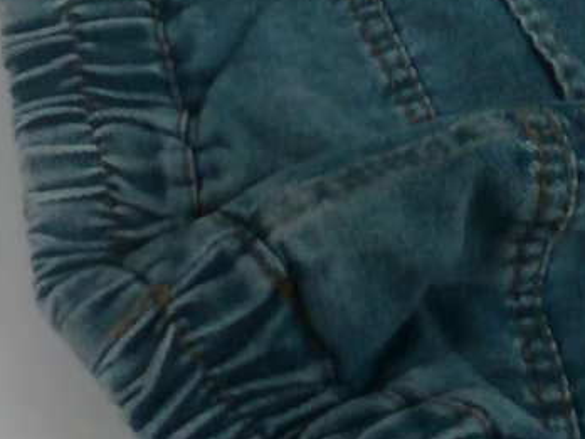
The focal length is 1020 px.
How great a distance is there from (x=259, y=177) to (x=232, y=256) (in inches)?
1.08

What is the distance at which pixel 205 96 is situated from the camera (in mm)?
290

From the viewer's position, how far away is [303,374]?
26.1 cm

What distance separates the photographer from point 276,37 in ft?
0.980

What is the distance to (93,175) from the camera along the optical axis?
0.280 meters

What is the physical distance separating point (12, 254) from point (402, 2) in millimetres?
136

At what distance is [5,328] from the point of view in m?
0.271

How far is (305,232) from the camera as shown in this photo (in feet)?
0.879

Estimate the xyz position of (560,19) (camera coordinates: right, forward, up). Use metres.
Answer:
(0.081, 0.309, 0.061)

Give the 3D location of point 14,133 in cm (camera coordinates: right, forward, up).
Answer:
(-7.8, 28.7, 2.4)

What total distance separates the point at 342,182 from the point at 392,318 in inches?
1.53

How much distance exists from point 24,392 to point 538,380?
0.437 feet

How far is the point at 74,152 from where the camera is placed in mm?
281

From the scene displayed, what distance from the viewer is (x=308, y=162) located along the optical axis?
0.282 m

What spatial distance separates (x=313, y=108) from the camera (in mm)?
291

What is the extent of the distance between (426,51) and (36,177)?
119 mm

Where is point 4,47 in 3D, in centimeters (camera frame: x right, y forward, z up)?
(-8.3, 29.1, 4.9)

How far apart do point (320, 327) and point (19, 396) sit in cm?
7.9
